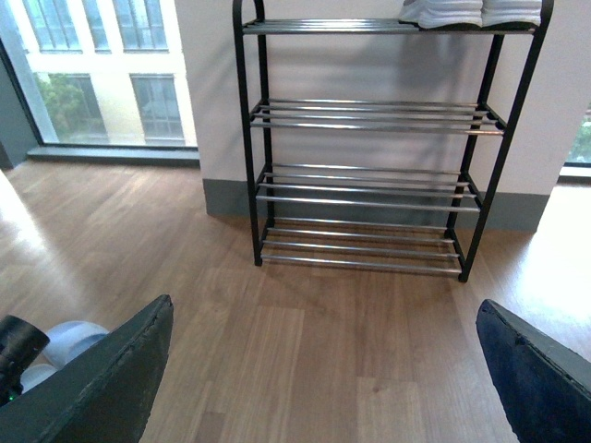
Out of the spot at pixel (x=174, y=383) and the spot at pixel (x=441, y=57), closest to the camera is the spot at pixel (x=174, y=383).
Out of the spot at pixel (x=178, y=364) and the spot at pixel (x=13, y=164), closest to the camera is the spot at pixel (x=178, y=364).
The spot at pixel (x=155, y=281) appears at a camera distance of 88.7cm.
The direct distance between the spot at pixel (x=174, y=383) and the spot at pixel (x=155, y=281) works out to 29.8cm.
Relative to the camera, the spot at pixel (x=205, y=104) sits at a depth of 97.3cm.
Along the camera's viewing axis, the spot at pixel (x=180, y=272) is 91.5cm out.
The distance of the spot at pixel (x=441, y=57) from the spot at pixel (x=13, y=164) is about 163.8cm.
